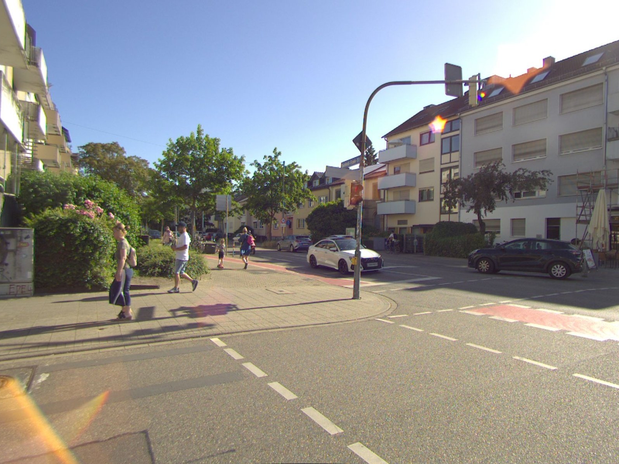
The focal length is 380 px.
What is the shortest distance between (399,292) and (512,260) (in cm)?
754

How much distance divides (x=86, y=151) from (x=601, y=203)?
216 feet

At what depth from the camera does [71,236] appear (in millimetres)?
8655

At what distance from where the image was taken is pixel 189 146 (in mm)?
31904

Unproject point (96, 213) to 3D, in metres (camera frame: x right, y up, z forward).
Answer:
(-5.70, 0.48, 10.13)

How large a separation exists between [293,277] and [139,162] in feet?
204

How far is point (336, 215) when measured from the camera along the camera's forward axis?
132 ft

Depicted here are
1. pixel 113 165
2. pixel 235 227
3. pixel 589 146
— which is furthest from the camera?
pixel 235 227

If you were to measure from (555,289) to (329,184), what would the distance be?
141 ft

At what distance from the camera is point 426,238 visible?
28.3 meters

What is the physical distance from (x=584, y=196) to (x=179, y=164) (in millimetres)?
29168

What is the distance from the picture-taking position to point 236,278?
39.6 ft

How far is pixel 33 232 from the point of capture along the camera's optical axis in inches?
329

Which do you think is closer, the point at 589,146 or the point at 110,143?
the point at 589,146

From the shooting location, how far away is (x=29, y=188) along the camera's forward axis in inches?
375

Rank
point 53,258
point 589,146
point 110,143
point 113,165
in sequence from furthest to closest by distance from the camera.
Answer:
point 110,143 → point 113,165 → point 589,146 → point 53,258

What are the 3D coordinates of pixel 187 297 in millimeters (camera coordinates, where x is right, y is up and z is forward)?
(-2675, -1384, 8333)

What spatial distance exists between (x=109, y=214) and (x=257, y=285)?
4.15 m

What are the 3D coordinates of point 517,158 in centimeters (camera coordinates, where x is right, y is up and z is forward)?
(1615, 552, 2984)

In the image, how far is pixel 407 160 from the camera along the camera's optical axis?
40243 mm

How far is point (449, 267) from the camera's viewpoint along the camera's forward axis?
17066 mm

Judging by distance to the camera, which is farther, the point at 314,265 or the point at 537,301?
the point at 314,265

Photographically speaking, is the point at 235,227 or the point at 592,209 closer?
the point at 592,209
